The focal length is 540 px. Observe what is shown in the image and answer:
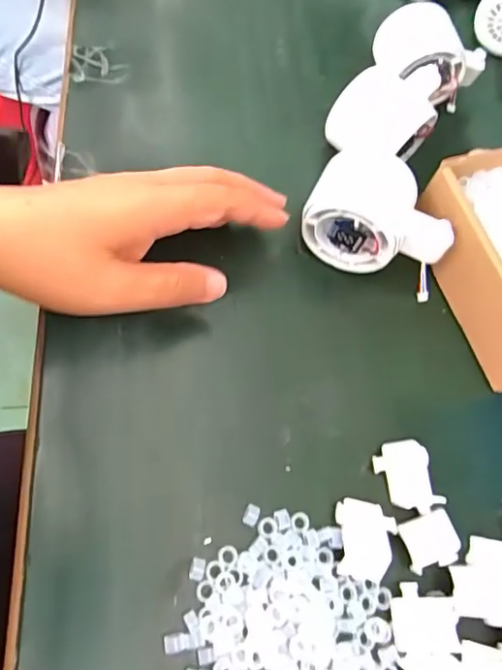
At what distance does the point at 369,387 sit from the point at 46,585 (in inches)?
7.45

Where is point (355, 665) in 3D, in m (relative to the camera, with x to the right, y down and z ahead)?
(0.045, 0.142, 0.246)

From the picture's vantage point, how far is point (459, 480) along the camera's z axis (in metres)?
0.300

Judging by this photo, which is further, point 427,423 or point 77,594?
point 427,423

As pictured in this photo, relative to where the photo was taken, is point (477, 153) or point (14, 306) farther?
point (14, 306)

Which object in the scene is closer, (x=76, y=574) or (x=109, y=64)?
(x=76, y=574)

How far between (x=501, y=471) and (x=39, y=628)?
24.2 centimetres

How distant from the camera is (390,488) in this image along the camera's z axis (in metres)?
0.285

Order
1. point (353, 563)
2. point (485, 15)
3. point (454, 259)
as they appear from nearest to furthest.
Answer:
point (353, 563)
point (454, 259)
point (485, 15)

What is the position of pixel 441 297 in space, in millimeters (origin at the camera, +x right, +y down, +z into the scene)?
(120, -25, 341)

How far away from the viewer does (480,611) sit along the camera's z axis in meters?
0.265

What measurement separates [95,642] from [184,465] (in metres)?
0.080

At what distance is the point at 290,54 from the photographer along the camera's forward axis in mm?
422

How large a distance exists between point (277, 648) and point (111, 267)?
17.9cm

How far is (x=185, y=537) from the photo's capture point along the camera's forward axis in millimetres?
259

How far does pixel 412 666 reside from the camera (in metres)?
0.252

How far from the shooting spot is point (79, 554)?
25.0 cm

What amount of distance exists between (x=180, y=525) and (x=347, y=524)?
0.080 meters

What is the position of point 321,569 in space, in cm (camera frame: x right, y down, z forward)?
(3.2, 10.7, 26.0)

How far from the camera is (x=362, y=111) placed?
1.089 feet

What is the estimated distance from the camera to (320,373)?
0.311m

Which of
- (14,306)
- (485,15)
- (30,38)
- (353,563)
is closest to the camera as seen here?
(353,563)

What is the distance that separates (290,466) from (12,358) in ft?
2.928
